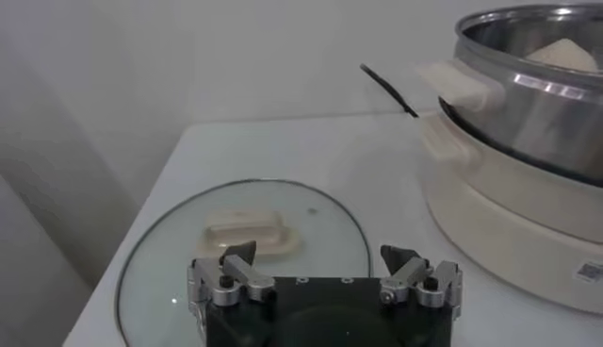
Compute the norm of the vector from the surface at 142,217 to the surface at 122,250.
Around 58 mm
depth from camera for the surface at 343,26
Around 533 mm
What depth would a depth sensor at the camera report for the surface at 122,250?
Around 378 mm
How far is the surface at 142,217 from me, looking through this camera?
Around 425 mm
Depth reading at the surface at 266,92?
Around 598 mm
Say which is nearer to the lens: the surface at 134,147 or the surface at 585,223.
The surface at 585,223
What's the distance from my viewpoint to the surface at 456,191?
Around 343 mm
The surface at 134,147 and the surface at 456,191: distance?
Around 613 mm
